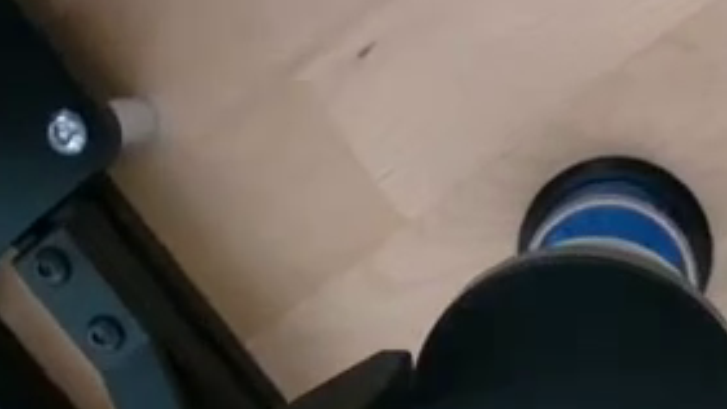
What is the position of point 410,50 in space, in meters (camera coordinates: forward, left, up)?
(0.205, -0.012, 0.037)

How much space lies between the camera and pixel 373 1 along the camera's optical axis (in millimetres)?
205

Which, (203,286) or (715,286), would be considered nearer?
(715,286)

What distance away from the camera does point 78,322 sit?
20.8cm

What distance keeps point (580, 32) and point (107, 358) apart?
132 mm

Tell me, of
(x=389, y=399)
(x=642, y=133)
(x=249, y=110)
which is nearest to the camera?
(x=389, y=399)

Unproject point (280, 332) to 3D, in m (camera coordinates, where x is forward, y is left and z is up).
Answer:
(0.229, 0.021, -0.034)

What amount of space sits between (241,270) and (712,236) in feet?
0.396

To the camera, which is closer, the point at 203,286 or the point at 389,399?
the point at 389,399

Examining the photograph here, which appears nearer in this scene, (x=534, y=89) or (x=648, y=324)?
(x=648, y=324)

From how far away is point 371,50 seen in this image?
0.208 metres

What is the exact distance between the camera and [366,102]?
21.0 cm

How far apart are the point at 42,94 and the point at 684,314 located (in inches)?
6.21

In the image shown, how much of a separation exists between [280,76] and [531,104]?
6.2 cm

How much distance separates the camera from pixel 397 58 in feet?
0.676

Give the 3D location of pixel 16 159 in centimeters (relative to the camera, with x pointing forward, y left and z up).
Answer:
(20.9, 7.6, 1.0)

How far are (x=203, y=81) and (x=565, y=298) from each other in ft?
0.472

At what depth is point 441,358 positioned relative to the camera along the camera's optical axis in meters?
0.105

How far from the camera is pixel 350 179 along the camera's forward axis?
0.215m

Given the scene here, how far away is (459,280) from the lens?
21.2 centimetres

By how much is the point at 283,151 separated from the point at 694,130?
101 mm

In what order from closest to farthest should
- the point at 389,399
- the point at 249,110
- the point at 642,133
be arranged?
the point at 389,399
the point at 642,133
the point at 249,110

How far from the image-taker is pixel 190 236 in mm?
231
